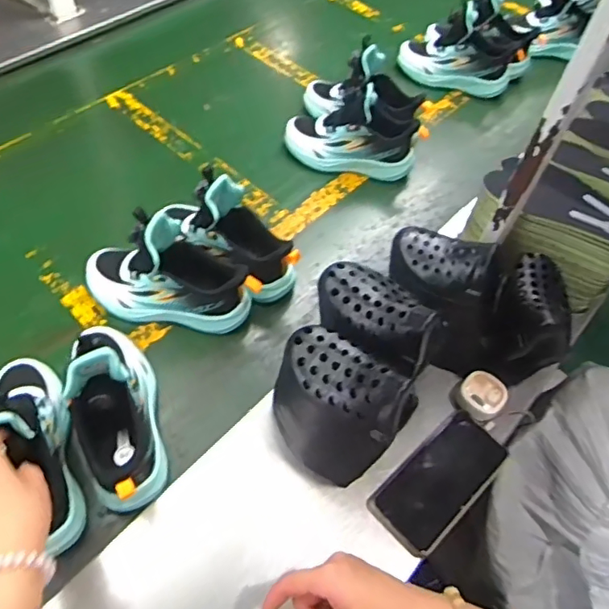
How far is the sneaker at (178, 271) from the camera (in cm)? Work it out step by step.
Edge pixels: (85, 272), (247, 272)
True size across the view: about 19.8 cm
Apparent size = 247 - 85 = 162 px
Focal length: about 530 px
Distance from the camera = focal length * true size / apparent size = 530 * 19.8 / 162 = 64.8 cm
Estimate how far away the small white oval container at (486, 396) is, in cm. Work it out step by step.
Edge pixels: (463, 379), (499, 413)
True size across the view: about 5.9 cm
Apparent size = sqrt((499 - 463)^2 + (413 - 379)^2) = 50 px
Distance from the camera = focal length * true size / apparent size = 530 * 5.9 / 50 = 62.5 cm
